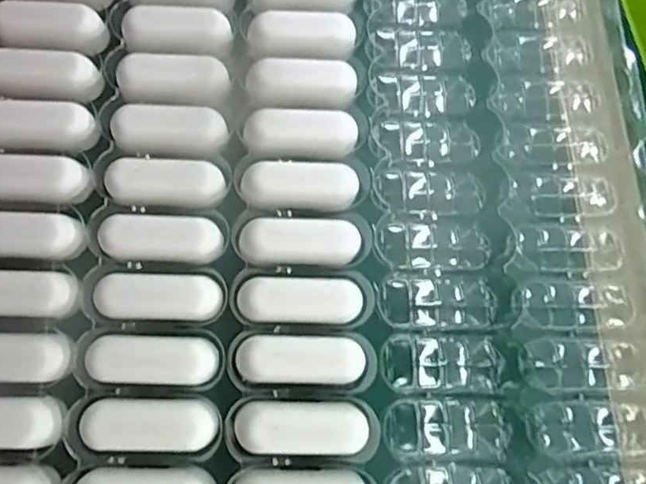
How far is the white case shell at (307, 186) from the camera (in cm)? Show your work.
Edges: (240, 184), (359, 189)
Physical span ≈ 6.5 cm
Span in pixels = √((359 - 240)² + (189 - 184)²) = 119 px
Focal length ≈ 580 px
Distance from the camera = focal length × physical span / span in pixels = 580 × 6.5 / 119 = 31.7 cm
